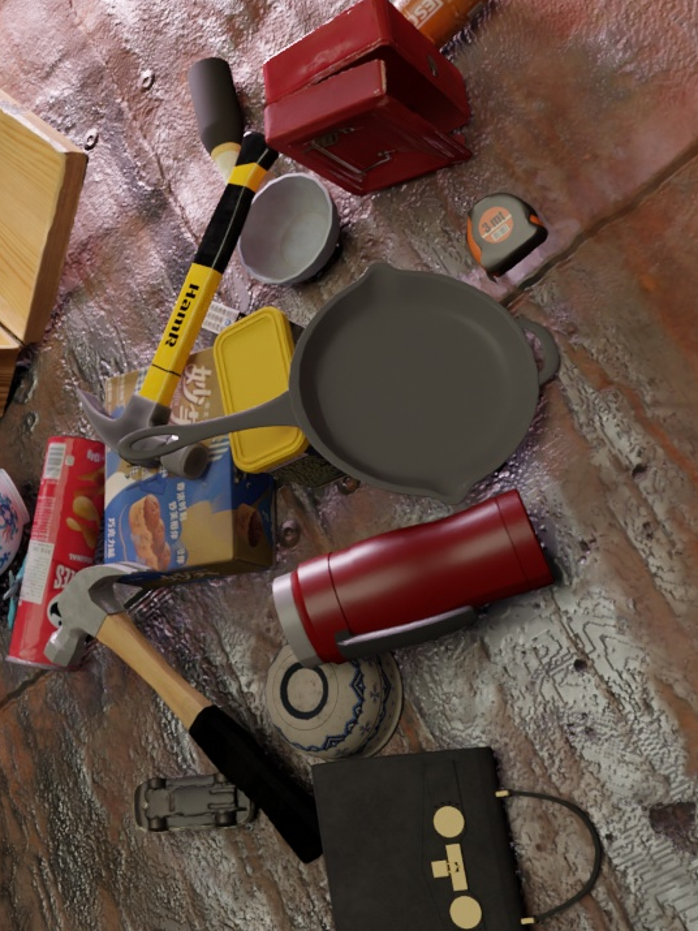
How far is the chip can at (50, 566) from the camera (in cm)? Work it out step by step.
Edge pixels: (86, 437), (35, 667)
Actual size across the line of sight ≈ 23.8 cm
Size in the image = √((86 - 35)² + (667 - 437)²) = 236 px
Focal length ≈ 1190 px
Distance = focal length × actual size / size in the image = 1190 × 23.8 / 236 = 120.0 cm
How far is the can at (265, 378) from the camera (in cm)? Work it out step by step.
Edge pixels: (261, 308), (314, 488)
Actual size across the line of sight ≈ 16.3 cm
Size in the image = √((314 - 261)² + (488 - 308)²) = 188 px
Distance = focal length × actual size / size in the image = 1190 × 16.3 / 188 = 103.2 cm
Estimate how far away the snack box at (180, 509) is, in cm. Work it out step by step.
Edge pixels: (195, 353), (194, 580)
Actual size across the line of sight ≈ 21.3 cm
Size in the image = √((195 - 194)² + (580 - 353)²) = 227 px
Distance = focal length × actual size / size in the image = 1190 × 21.3 / 227 = 111.7 cm
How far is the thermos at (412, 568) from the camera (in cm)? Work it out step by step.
Edge pixels: (282, 628), (540, 541)
Actual size across the line of sight ≈ 20.6 cm
Size in the image = √((540 - 282)² + (628 - 541)²) = 272 px
Distance = focal length × actual size / size in the image = 1190 × 20.6 / 272 = 90.1 cm
